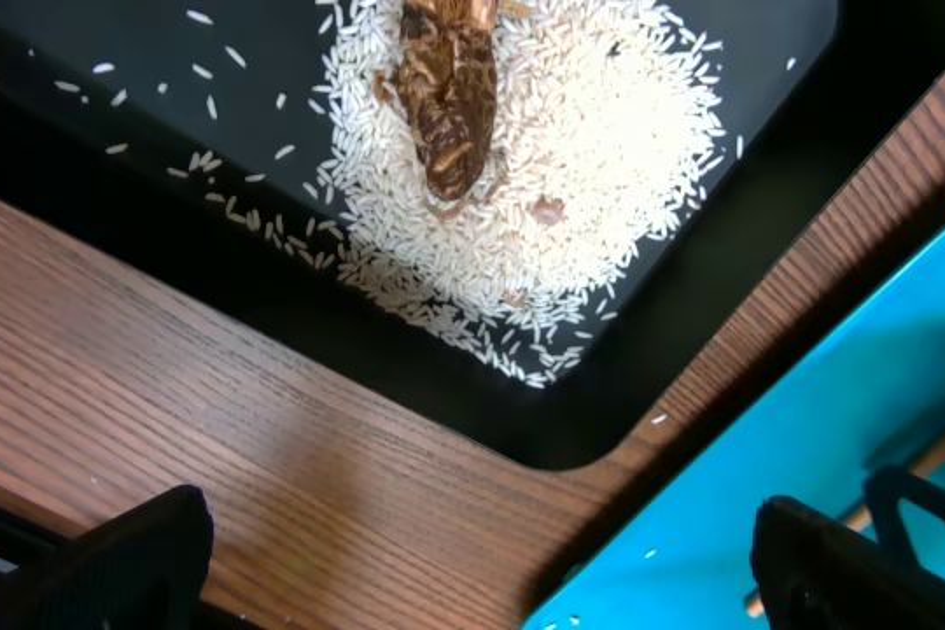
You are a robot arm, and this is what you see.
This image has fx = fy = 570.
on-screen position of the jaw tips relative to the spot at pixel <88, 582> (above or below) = above
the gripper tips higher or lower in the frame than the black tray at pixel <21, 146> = lower
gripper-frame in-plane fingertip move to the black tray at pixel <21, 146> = 13.5 cm left; 4.4 cm up
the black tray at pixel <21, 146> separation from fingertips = 17.4 cm
